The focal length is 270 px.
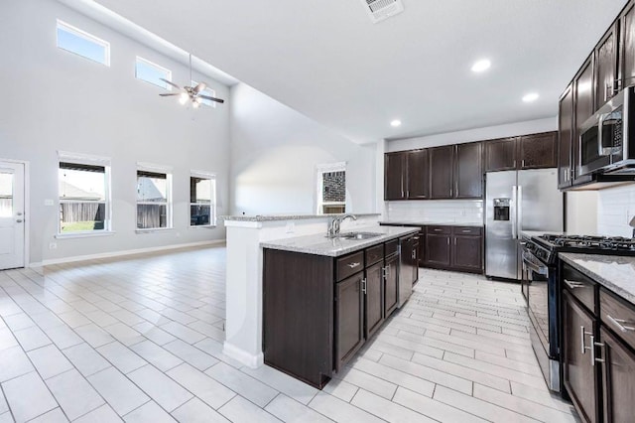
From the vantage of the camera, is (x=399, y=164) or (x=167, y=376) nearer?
(x=167, y=376)

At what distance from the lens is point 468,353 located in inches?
87.0

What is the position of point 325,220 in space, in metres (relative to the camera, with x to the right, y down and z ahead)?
(0.09, 0.10, 2.92)

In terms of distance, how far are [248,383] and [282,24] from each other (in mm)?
2798

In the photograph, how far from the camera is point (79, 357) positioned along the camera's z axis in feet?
6.95

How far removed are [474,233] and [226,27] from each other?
15.3ft

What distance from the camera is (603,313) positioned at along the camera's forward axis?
44.8 inches

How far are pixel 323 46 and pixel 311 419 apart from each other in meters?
2.95

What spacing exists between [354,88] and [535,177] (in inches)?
125

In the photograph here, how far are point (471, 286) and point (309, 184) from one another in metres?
4.78

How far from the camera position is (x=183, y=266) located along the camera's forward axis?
5418 millimetres

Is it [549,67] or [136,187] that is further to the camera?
[136,187]

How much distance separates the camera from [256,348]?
2047 mm

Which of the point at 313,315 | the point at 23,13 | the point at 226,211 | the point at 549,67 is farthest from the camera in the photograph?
the point at 226,211

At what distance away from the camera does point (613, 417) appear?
1.09 meters

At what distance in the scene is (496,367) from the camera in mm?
2020

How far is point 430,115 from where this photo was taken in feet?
14.6

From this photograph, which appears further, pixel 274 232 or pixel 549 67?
pixel 549 67

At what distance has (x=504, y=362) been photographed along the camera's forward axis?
208cm

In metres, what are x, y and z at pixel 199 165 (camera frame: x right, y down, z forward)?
(-3.69, -1.45, 8.41)

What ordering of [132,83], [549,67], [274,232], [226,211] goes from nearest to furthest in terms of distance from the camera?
[274,232]
[549,67]
[132,83]
[226,211]

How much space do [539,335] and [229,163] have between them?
360 inches

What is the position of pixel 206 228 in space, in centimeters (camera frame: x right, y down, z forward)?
(-359, 56, 869)
